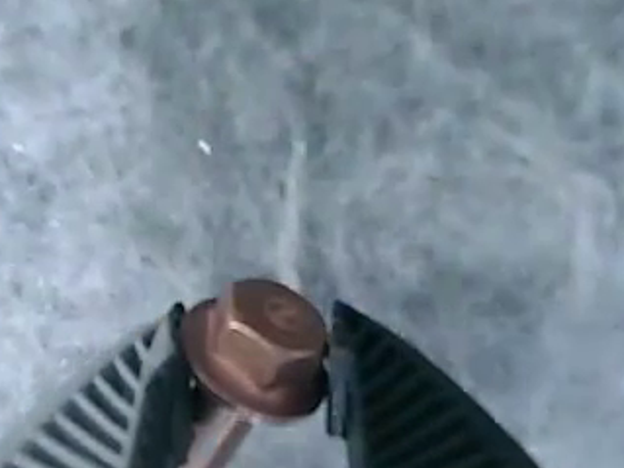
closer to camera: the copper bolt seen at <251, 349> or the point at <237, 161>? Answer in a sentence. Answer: Checking the copper bolt seen at <251, 349> against the point at <237, 161>, the one with less depth is the copper bolt seen at <251, 349>.
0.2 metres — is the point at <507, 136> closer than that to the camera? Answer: yes
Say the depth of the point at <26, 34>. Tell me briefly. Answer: The point at <26, 34> sits 0.129 metres from the camera.
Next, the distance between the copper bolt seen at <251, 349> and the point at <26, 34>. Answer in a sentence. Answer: The real-world distance between the copper bolt seen at <251, 349> and the point at <26, 34> is approximately 0.058 metres.
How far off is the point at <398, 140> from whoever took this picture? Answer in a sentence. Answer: The distance between the lens and the point at <398, 140> is 0.135 metres.
